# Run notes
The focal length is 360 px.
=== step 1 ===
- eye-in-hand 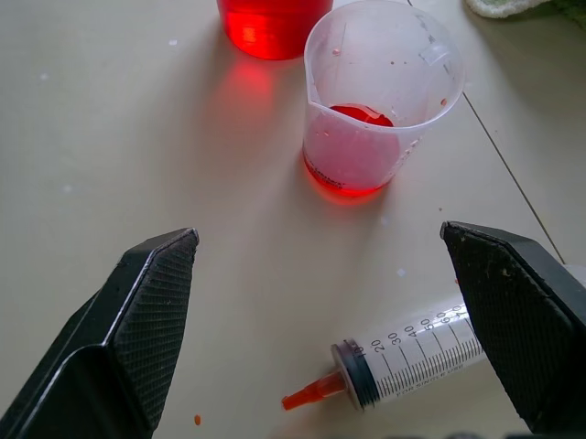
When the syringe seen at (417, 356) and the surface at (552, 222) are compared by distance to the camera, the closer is the syringe seen at (417, 356).
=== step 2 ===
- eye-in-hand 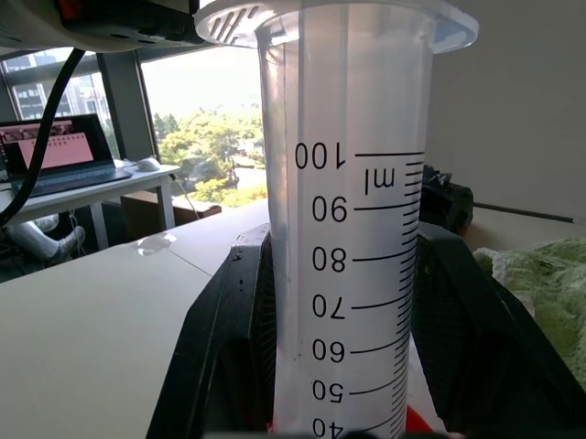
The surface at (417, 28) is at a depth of 6.5 cm.
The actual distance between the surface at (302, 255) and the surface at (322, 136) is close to 2.4 cm.
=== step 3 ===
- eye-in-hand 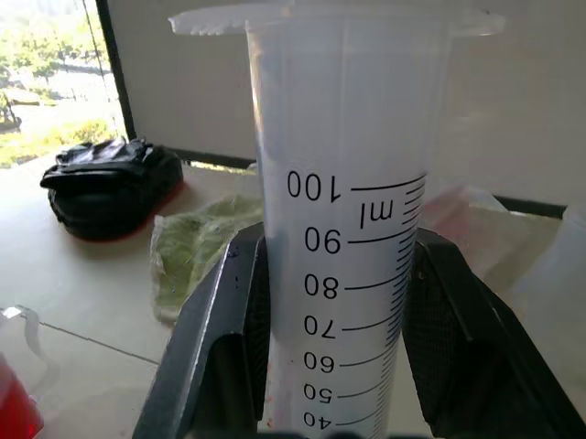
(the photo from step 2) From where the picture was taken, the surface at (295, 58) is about 6.5 cm away.
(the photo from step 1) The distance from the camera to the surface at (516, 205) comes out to 25.6 cm.
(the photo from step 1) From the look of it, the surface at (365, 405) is 18.7 cm from the camera.
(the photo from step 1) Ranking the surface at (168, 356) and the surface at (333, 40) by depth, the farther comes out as the surface at (333, 40).
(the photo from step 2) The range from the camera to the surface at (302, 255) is 7.3 cm.
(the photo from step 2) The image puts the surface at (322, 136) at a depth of 6.5 cm.
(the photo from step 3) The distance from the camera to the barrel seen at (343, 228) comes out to 6.6 cm.
